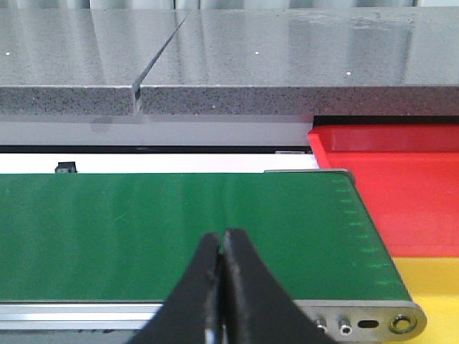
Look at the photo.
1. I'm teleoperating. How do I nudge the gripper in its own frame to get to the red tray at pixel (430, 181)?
23.4 cm right / 14.0 cm down / 35.5 cm forward
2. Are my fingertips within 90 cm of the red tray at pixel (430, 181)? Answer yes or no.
Yes
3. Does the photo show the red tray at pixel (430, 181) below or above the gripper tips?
Above
